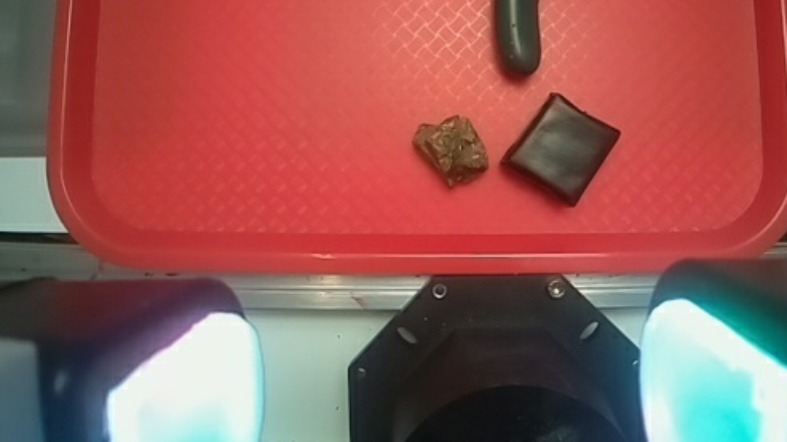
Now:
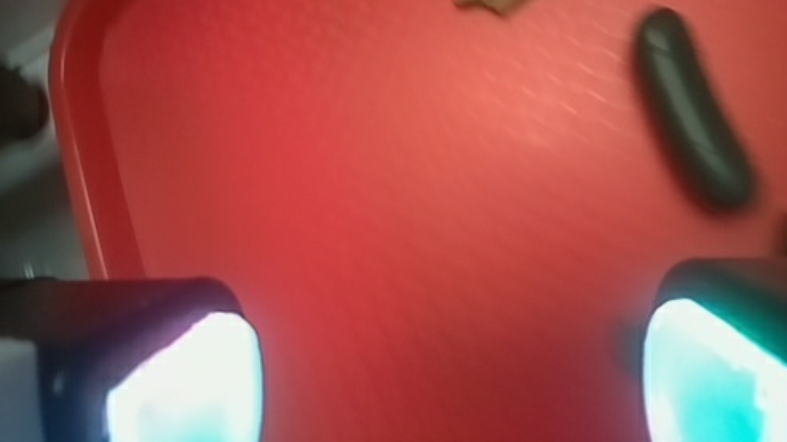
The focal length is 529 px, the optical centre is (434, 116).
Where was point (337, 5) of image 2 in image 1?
out of view
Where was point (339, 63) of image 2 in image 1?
out of view
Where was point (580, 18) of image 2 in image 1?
out of view
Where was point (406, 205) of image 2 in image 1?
[316, 6]
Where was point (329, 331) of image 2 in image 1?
[226, 72]
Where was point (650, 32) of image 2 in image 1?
out of view
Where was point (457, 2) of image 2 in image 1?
out of view
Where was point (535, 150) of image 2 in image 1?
[415, 3]
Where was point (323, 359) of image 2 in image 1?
[213, 90]
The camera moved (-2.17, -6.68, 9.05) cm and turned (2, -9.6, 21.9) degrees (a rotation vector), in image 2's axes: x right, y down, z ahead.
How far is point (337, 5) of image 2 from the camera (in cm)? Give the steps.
Match in image 1: out of view, so can't triangulate
Estimated depth ≈ 22.7 cm
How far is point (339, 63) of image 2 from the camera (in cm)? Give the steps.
Match in image 1: out of view, so can't triangulate
Estimated depth ≈ 22.4 cm
